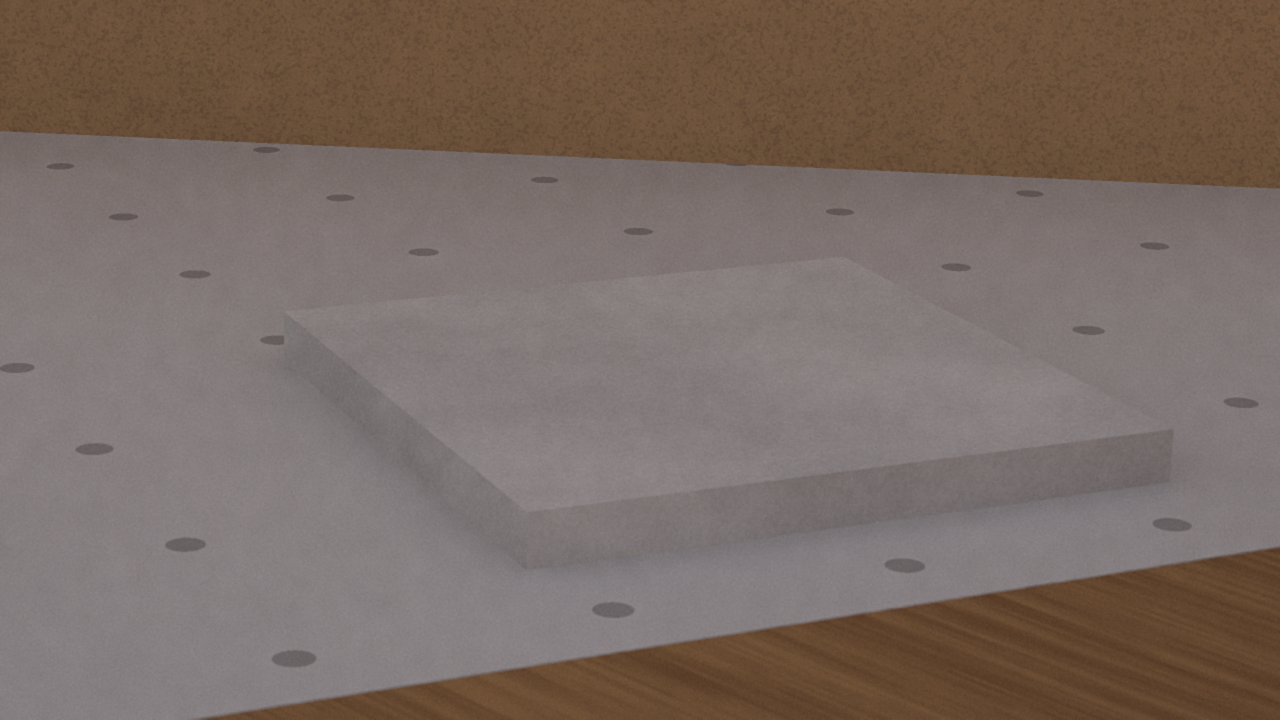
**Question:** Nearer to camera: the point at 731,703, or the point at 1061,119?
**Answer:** point at 731,703

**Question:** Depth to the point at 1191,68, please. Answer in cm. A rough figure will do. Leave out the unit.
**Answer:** 60

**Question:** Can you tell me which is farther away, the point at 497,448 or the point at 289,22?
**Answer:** point at 289,22

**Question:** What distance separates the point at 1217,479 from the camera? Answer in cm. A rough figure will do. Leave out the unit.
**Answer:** 44

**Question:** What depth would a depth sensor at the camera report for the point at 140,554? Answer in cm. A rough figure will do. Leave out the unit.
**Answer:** 40

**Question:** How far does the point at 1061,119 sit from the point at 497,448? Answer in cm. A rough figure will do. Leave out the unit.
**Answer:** 22

